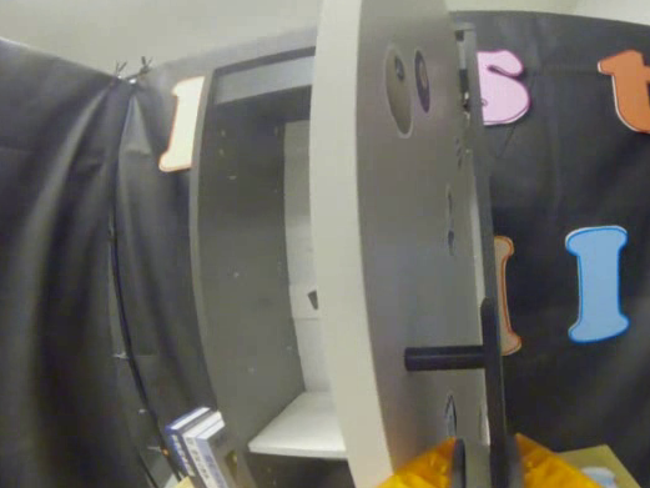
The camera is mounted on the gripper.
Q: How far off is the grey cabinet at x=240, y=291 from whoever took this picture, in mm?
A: It's roughly 616 millimeters from the lens.
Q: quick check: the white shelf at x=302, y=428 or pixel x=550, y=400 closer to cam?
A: The white shelf at x=302, y=428, it seems.
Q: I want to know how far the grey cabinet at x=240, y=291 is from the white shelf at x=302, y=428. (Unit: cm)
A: roughly 25.1 centimeters
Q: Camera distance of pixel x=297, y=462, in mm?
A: It's about 640 millimeters away.
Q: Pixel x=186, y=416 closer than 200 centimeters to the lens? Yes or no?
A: yes
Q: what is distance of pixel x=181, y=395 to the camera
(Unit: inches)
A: Roughly 40.9 inches from the viewpoint.
